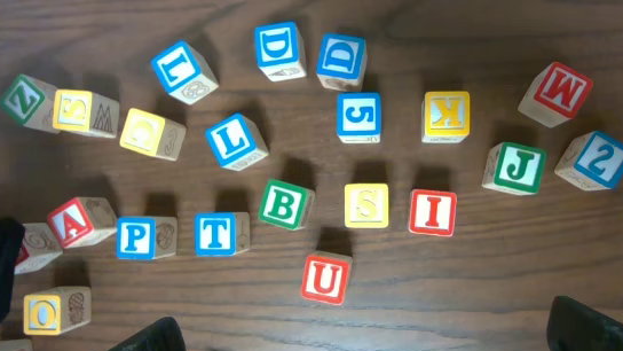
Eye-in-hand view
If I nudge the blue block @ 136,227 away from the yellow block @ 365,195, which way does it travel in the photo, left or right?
left
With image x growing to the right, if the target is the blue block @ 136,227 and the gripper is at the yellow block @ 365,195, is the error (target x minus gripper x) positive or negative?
negative
